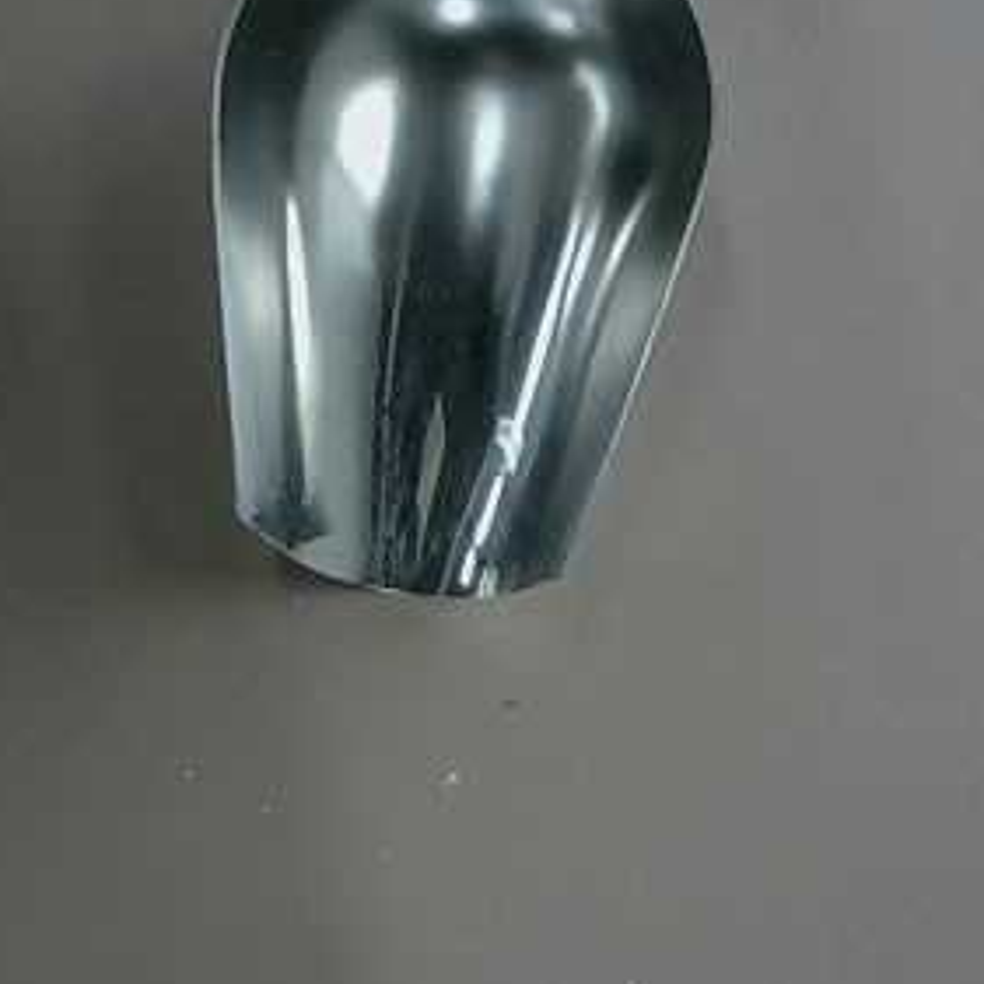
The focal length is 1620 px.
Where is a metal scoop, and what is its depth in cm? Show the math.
Location: (463, 68)
Opposite edges: (222, 73), (705, 73)
Span in the image = 705 − 222 = 483 px
Actual span ≈ 9.3 cm
Distance = focal length × actual span ÷ span in the image = 1620 × 9.3 ÷ 483 = 31.2 cm
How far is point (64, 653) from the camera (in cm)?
34.9
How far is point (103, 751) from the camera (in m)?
0.35
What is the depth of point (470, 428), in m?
0.33
